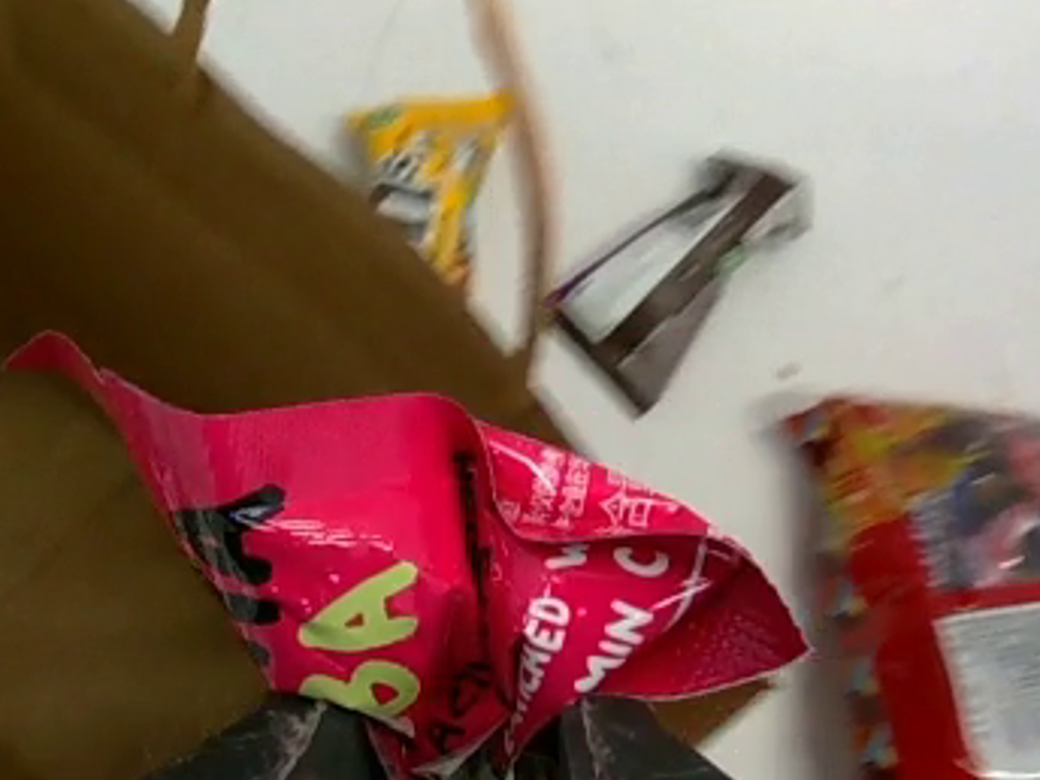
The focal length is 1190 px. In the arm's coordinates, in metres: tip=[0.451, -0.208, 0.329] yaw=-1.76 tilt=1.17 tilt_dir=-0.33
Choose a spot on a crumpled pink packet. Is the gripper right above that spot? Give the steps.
Crumpled pink packet: at (448, 572)
Going straight down, the gripper lands at: (472, 655)
Gap right in the image ≈ -0.010 m
Gap up in the image ≈ 0.004 m
Image right, in the arm's axes = (cos(yaw), sin(yaw)) = (cos(-1.76), sin(-1.76)) = (-0.188, -0.982)
Image up, in the arm's axes = (-sin(yaw), cos(yaw)) = (0.982, -0.188)
Move = gap right × image right + gap up × image up = -0.010 × (-0.188, -0.982) + 0.004 × (0.982, -0.188) = (0.006, 0.009) m
Goal = tip + move = (0.451, -0.208) + (0.006, 0.009) = (0.457, -0.199) m
Length of the move = √(0.006² + 0.009²) = 0.011 m
Lined up (within 0.02 m)? 0.011 < 0.02, so yes
